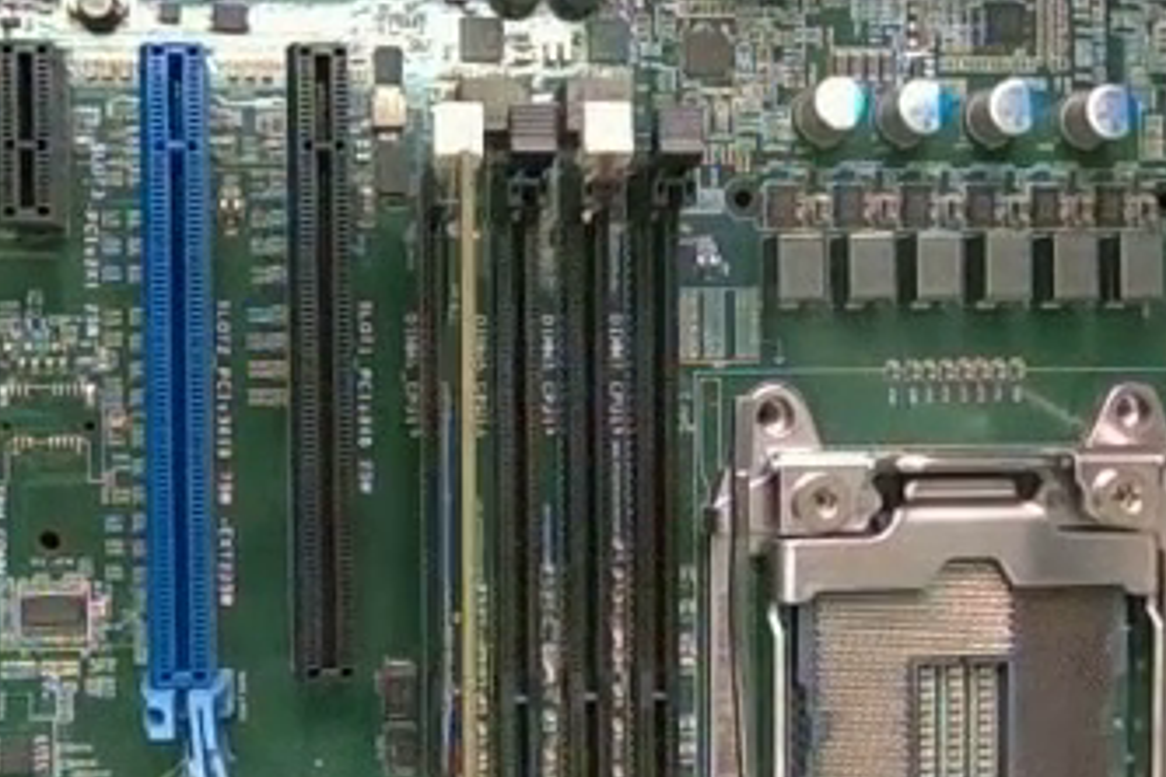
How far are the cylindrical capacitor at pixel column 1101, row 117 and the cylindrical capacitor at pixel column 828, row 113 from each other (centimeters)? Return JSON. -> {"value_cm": 4.1}
